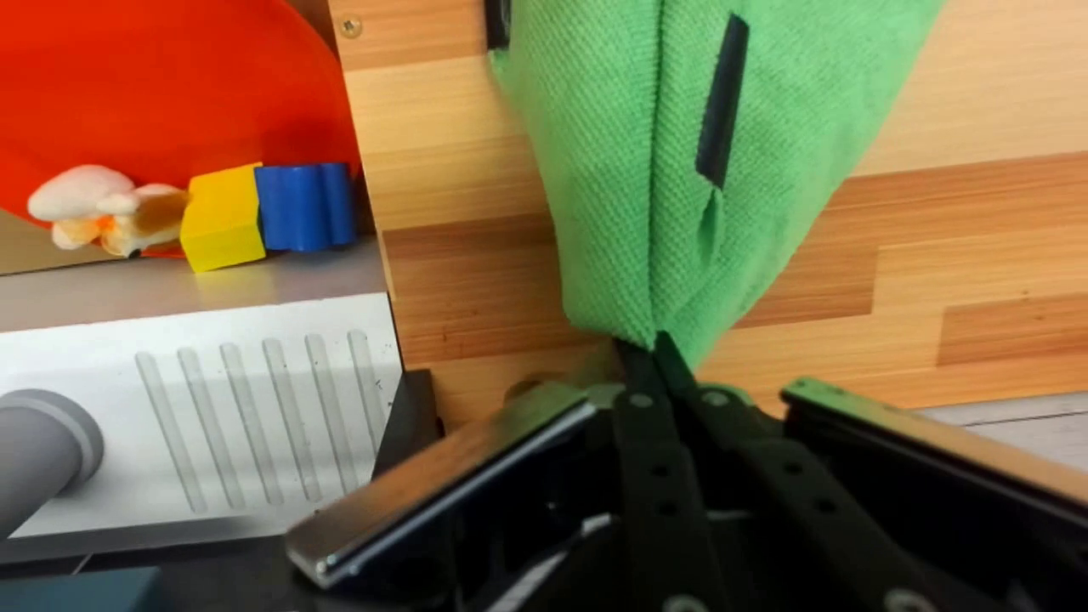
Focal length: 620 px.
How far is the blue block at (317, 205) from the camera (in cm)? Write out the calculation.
True size ≈ 4.3 cm
Edge pixels: (260, 211), (352, 203)
Apparent size = √((352 − 260)² + (211 − 203)²) = 92 px
Distance = focal length × true size ÷ apparent size = 620 × 4.3 ÷ 92 = 29.0 cm
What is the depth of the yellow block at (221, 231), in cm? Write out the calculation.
True size ≈ 4.9 cm
Edge pixels: (219, 171), (223, 267)
Apparent size = √((223 − 219)² + (267 − 171)²) = 96 px
Distance = focal length × true size ÷ apparent size = 620 × 4.9 ÷ 96 = 31.6 cm
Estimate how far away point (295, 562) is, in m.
0.082
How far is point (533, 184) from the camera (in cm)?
24.3
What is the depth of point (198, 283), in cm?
30.1
